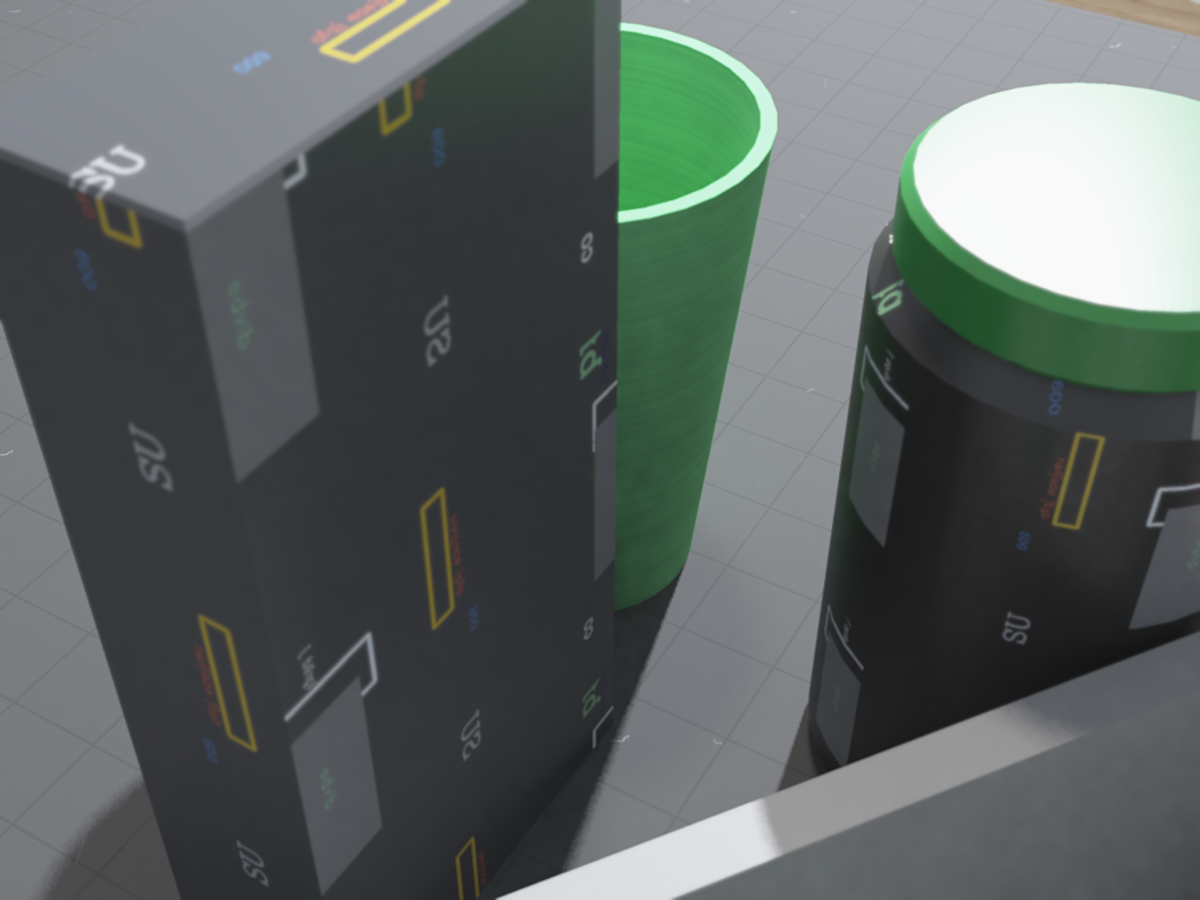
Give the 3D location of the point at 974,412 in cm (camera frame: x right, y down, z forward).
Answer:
(5.7, -0.6, 24.1)

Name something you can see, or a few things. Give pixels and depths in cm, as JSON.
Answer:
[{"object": "jar", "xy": [1018, 417], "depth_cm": 23.6}]

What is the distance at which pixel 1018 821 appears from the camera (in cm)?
25.4

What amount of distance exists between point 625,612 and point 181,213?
0.697ft

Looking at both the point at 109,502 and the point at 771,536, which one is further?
the point at 771,536

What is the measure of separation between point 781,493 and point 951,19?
0.891ft

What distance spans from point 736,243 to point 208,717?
13.5cm

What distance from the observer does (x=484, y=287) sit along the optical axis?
0.225 m

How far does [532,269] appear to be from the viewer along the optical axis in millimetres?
236

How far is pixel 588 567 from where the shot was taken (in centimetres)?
29.6

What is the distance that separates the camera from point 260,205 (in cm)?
17.6

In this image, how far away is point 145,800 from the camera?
1.069 ft

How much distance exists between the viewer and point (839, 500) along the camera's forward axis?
0.292 meters

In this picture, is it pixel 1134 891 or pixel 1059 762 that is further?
pixel 1134 891

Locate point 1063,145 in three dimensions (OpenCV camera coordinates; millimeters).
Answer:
(75, -49, 256)

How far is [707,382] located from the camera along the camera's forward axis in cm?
32.8

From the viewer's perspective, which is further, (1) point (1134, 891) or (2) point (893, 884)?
(1) point (1134, 891)

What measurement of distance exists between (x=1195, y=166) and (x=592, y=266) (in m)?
0.097
